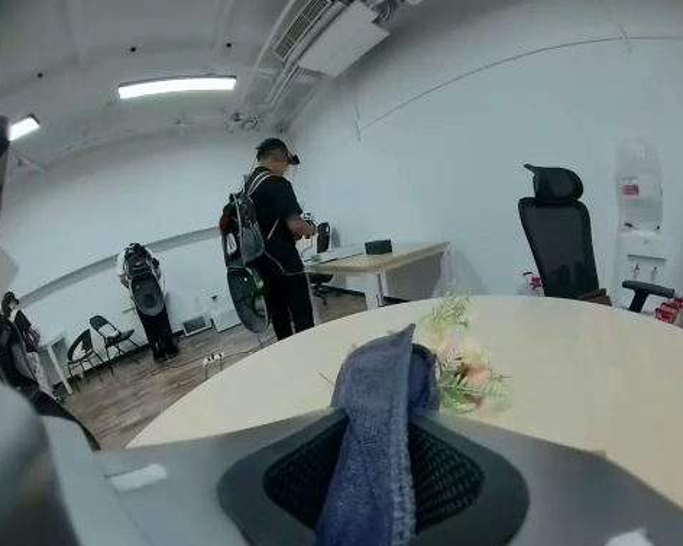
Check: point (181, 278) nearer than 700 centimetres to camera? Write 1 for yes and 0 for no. 1
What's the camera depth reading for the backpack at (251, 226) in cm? roughly 129 centimetres
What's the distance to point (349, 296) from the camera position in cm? roughly 350 centimetres
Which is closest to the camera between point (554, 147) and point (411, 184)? point (554, 147)
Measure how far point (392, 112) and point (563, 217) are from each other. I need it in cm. roughly 201 centimetres
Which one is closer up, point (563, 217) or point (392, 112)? point (563, 217)
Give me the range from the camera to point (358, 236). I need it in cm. roughly 289 centimetres
